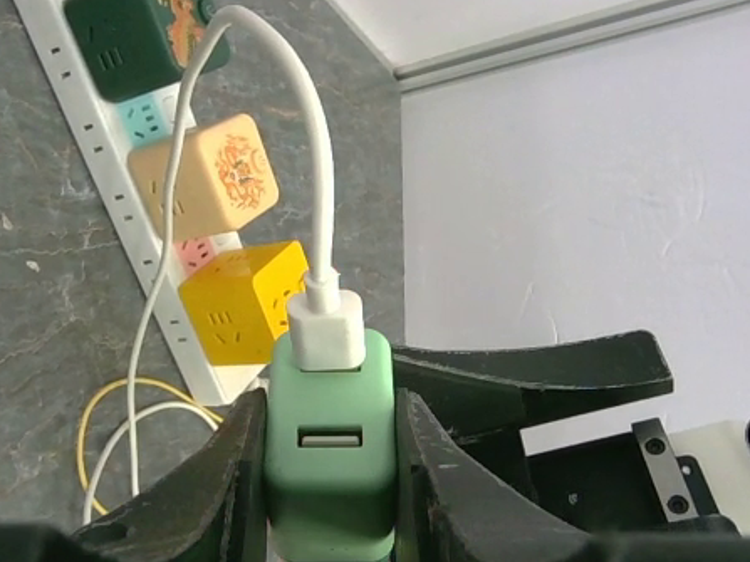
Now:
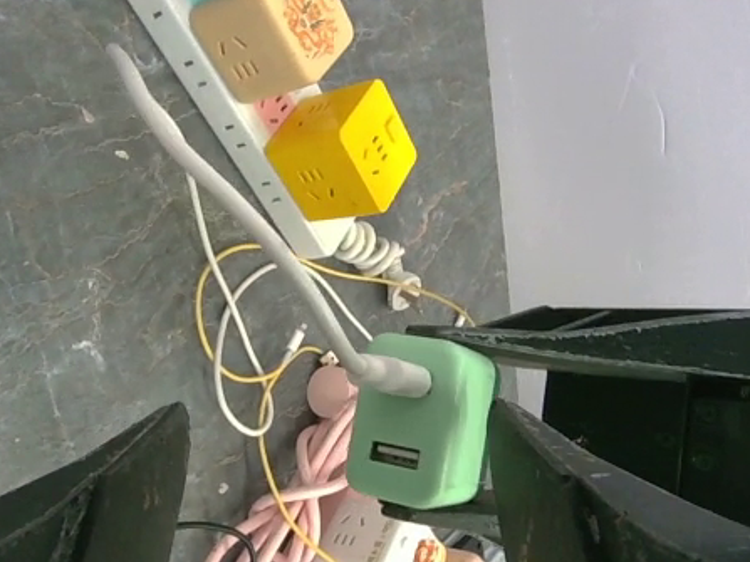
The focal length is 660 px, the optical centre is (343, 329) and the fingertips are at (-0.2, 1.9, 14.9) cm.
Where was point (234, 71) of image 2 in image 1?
[161, 209]
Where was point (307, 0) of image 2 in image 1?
[240, 159]
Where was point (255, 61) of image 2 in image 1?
[182, 202]
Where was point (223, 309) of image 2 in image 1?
[108, 439]
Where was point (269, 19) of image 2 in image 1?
[201, 166]
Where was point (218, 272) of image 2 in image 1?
[110, 400]
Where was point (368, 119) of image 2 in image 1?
[282, 273]
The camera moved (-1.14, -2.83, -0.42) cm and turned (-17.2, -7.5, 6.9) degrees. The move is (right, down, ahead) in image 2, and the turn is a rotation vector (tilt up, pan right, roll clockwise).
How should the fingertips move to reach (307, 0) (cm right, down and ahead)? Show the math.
In image 1: (240, 159)
Lens distortion: small
With the camera's turn undone = (240, 159) rotated by (17.2, 7.5, -6.9) degrees = (285, -62)
Disparity in y = -62 - 0 = -62 px
Pixels from centre = -62 - 329 = -391 px
Depth = (focal length × move down - pixels from centre × move ahead) / disparity = (660 × (-2.83) - (-391) × (-0.42)) / (-62) = (-1867.8 - 164.22) / (-62) = -2032.02 / (-62) = 32.8 cm
Right of the camera = (x - centre x) × depth / focal length = (307 - 343) × 32.8 / 660 = -1.8 cm
Down from the camera = (y - centre y) × depth / focal length = (0 - 329) × 32.8 / 660 = -16.4 cm
Offset = (right, down, depth) - fingertips = (-1.8, -16.4, 32.8) - (-0.2, 1.9, 14.9) = (-1.6, -18.3, 17.9) cm
Would closing now pinch that exact spot? no
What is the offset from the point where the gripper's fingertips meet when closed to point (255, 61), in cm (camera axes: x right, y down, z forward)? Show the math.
In image 1: (182, 202)
Lens distortion: small
With the camera's turn undone = (182, 202) rotated by (17.2, 7.5, -6.9) degrees = (232, 1)
Disparity in y = 1 - 61 = -60 px
Pixels from centre = 1 - 329 = -328 px
Depth = (focal length × move down - pixels from centre × move ahead) / disparity = (660 × (-2.83) - (-328) × (-0.42)) / (-60) = (-1867.8 - 137.76) / (-60) = -2005.56 / (-60) = 33.4 cm
Right of the camera = (x - centre x) × depth / focal length = (255 - 343) × 33.4 / 660 = -4.5 cm
Down from the camera = (y - centre y) × depth / focal length = (61 - 329) × 33.4 / 660 = -13.6 cm
Offset = (right, down, depth) - fingertips = (-4.5, -13.6, 33.4) - (-0.2, 1.9, 14.9) = (-4.3, -15.5, 18.5) cm
Would closing now pinch that exact spot? no
